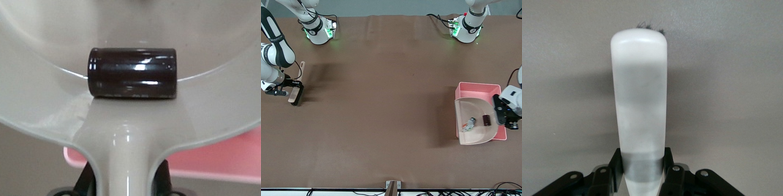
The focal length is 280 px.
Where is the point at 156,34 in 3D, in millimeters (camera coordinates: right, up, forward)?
(16, 39, 171)

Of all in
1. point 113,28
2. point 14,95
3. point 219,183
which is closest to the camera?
point 14,95

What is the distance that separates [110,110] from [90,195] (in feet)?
0.153

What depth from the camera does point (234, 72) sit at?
0.530 feet

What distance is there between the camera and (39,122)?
142 mm

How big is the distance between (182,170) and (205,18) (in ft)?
0.656

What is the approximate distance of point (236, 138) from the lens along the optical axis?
38.5cm

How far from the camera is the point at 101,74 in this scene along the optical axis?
0.159 meters

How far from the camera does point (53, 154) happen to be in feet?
1.400

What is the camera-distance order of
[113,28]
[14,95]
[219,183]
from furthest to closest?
1. [219,183]
2. [113,28]
3. [14,95]

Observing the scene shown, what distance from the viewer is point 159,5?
0.165 m

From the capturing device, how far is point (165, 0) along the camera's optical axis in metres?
0.163

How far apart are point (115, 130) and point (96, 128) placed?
0.010m

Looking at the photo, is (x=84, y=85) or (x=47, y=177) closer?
(x=84, y=85)

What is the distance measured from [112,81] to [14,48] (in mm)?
63

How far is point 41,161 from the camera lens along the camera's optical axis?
17.02 inches

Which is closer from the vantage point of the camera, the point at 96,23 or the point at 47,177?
the point at 96,23

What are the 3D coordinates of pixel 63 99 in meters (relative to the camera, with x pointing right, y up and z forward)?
(-0.038, -0.001, 0.163)

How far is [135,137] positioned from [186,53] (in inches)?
2.47

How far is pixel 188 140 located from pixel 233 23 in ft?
0.252

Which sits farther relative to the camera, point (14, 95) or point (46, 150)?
point (46, 150)

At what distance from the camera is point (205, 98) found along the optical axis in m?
0.159

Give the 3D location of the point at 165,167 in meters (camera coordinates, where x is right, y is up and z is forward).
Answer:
(0.019, -0.036, 0.150)
